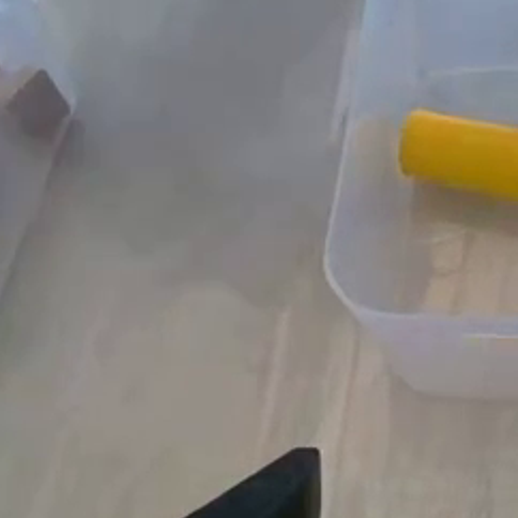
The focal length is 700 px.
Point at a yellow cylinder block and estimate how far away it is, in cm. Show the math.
Location: (474, 155)
Endpoints: (464, 190), (477, 121)
Span in the image = sqrt((477 - 464)^2 + (190 - 121)^2) = 70 px
Real span: about 2.9 cm
Distance from the camera = focal length * real span / span in the image = 700 * 2.9 / 70 = 29.0 cm
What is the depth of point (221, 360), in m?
0.303
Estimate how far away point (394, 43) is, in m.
0.324
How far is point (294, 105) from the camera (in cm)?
36.0
